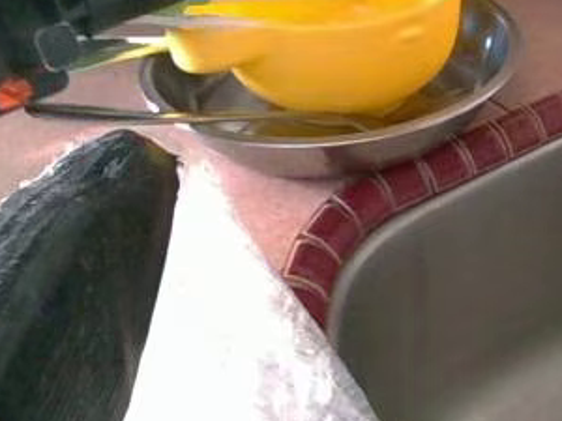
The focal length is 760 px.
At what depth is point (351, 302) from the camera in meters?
0.282

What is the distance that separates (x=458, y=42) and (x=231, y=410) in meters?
0.223

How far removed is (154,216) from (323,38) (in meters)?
0.195

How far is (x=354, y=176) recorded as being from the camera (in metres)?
0.296

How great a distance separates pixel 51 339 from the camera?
68 mm

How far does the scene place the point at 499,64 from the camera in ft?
0.970

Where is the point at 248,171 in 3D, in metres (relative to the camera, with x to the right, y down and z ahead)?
(-0.013, -0.017, 0.309)

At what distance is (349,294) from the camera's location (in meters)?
0.280

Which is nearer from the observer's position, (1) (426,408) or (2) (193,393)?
(2) (193,393)

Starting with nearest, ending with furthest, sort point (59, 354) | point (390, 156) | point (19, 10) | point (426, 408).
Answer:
point (59, 354), point (19, 10), point (390, 156), point (426, 408)

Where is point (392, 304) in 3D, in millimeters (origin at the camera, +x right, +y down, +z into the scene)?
(45, 38, 308)

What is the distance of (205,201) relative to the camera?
22.0cm

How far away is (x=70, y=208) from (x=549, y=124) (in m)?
0.276

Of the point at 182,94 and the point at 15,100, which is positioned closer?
the point at 15,100

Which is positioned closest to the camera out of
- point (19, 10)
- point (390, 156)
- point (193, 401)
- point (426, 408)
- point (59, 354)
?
point (59, 354)

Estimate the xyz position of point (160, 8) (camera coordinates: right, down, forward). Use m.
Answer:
(-0.041, -0.069, 0.256)

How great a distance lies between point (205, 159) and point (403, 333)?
0.112 metres

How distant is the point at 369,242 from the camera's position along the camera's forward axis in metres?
0.289

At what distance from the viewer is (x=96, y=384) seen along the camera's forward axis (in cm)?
7.6

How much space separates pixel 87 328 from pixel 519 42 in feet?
0.892

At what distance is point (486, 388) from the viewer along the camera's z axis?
0.379 meters

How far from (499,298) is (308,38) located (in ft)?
0.528

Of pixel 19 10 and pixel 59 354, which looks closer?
pixel 59 354
